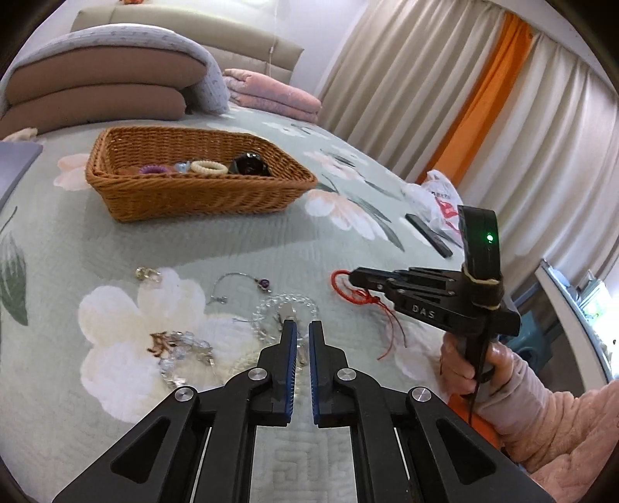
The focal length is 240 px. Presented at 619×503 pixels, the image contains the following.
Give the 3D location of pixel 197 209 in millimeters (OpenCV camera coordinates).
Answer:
(-117, -61, 239)

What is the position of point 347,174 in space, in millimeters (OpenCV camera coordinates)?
(126, -270, 668)

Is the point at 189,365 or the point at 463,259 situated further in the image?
the point at 463,259

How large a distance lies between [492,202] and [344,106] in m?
1.480

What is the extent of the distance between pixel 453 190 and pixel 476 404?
34.82 inches

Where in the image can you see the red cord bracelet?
[341, 284]

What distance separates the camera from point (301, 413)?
14.5 cm

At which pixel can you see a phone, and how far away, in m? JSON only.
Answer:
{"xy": [428, 234], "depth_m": 0.559}

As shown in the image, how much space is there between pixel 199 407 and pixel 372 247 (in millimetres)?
345

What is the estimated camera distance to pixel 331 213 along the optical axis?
1.300 feet

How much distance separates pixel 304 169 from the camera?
32.2 cm

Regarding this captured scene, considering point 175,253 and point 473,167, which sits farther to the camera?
point 473,167

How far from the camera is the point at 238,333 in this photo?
173 millimetres

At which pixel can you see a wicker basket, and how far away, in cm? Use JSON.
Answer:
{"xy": [201, 193], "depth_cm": 21.5}

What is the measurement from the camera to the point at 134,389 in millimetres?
106

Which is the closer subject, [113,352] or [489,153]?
[113,352]

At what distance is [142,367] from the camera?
0.119 meters

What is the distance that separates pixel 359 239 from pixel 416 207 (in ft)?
1.520

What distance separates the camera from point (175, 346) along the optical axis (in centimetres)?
14.2

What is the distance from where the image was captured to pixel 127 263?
0.166 metres
